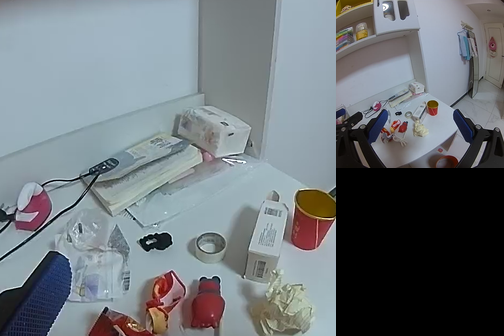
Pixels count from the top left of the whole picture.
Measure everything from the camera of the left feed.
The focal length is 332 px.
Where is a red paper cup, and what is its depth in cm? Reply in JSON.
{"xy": [313, 219], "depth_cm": 45.3}
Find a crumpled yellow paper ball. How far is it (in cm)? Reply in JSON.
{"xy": [283, 306], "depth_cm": 35.8}
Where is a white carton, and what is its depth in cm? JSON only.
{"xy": [264, 241], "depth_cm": 43.6}
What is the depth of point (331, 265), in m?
0.470
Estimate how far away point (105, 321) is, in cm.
35.4
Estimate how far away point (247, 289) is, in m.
0.439
